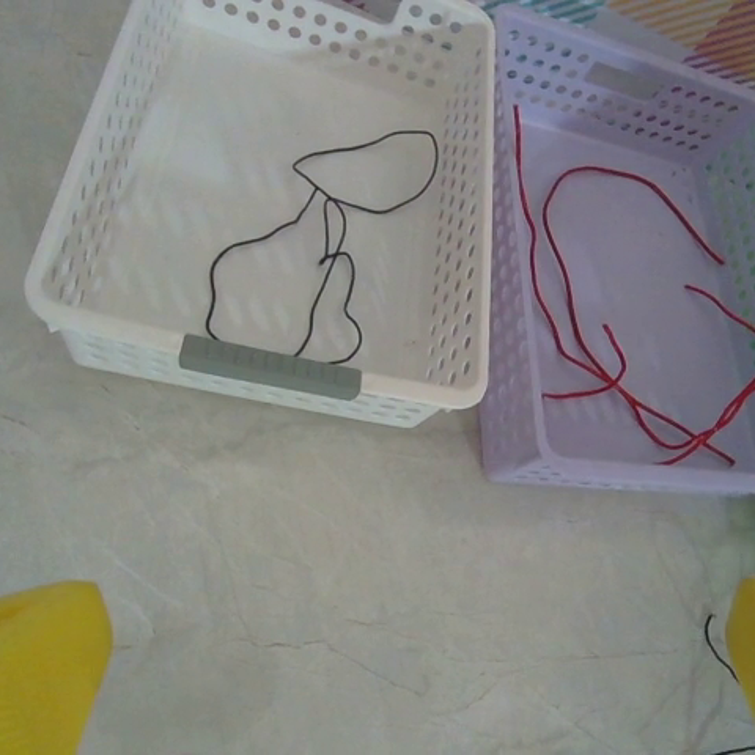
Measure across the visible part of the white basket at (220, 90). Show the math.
True size ≈ 21.6 cm
Opposite edges: (56, 204), (490, 214)
Size in the image = √((490 - 56)² + (214 - 204)²) = 434 px
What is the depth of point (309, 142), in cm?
42.5
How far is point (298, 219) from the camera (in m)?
0.399
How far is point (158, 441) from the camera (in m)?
0.323
